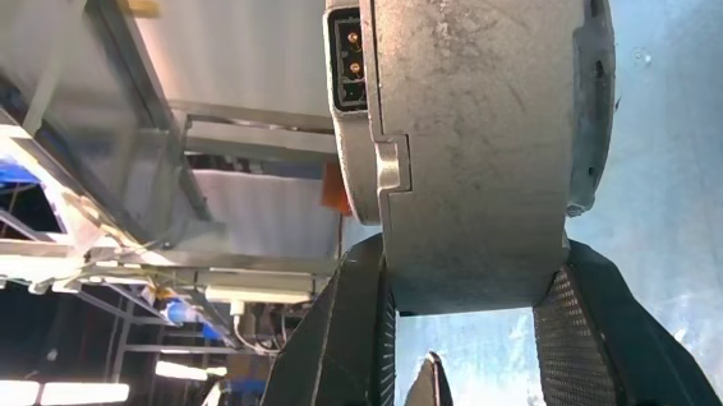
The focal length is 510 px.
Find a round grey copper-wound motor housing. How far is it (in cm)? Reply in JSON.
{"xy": [483, 31], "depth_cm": 7.0}
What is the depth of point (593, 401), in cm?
6.6
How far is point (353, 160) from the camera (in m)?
0.086
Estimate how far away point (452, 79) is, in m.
0.070
